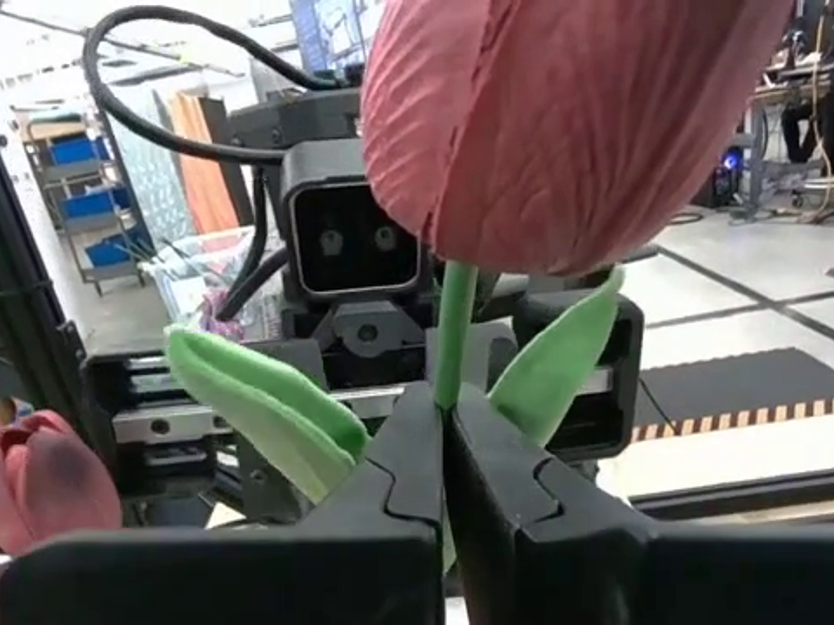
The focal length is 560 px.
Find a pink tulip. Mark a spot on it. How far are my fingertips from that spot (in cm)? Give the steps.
Where the fingertips would meet: pixel (442, 411), depth ≈ 10.9 cm
Pink tulip: pixel (553, 120), depth ≈ 7.0 cm
Ahead = object depth - fingertip depth = 7.0 - 10.9 = -3.9 cm
Right of the fingertips ≈ 1.0 cm
Down from the fingertips ≈ -4.3 cm
Distance = √(ahead² + right² + down²) = √((-3.9)² + 1.0² + (-4.3)²) = 5.9 cm
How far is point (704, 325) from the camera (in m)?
2.76
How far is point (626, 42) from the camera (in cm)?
6.5
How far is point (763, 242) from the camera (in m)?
3.67
